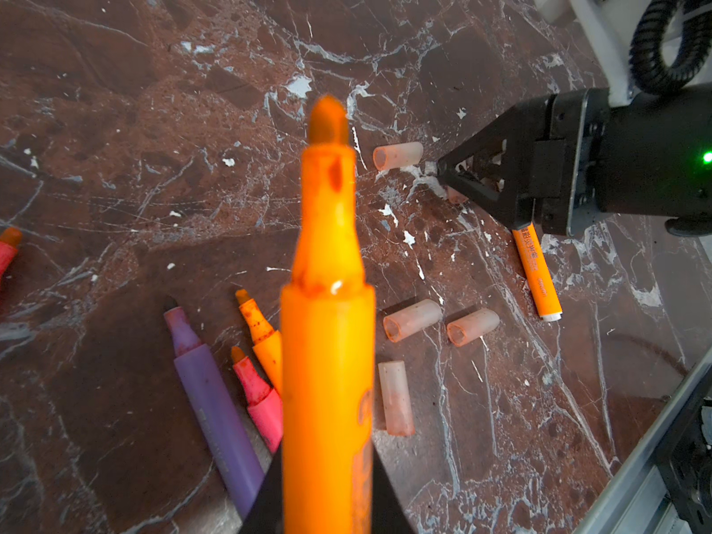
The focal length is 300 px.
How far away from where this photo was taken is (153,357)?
0.128 metres

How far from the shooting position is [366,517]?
2.25 inches

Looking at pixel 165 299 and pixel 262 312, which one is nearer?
pixel 165 299

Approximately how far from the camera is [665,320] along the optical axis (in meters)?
0.369

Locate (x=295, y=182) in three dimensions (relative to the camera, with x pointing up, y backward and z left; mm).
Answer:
(49, -185, 38)

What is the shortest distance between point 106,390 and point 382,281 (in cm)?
15.2

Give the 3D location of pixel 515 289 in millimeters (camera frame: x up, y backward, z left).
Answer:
(-18, -260, -129)

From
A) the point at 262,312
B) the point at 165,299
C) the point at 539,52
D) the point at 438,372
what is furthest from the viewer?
the point at 539,52

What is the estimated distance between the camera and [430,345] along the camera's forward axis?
0.672 ft

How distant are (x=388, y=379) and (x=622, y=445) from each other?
244mm

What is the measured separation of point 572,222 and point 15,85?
0.914 feet

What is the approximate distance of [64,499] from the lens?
0.342 ft

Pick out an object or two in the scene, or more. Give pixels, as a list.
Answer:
- pen (328,323)

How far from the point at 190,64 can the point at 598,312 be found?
389 mm

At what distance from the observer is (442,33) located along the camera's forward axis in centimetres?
30.2

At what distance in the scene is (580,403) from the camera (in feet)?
0.863

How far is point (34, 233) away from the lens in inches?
4.59

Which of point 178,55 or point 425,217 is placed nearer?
point 178,55
